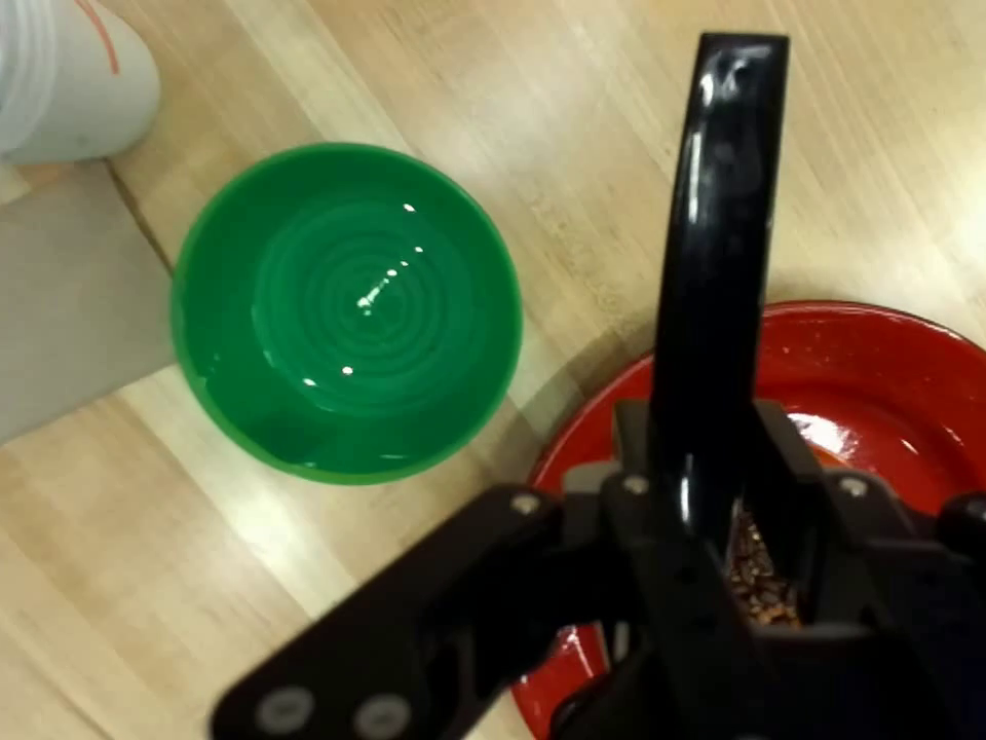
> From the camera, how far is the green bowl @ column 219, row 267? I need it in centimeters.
27.0 centimeters
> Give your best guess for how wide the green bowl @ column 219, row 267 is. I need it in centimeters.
11.9 centimeters
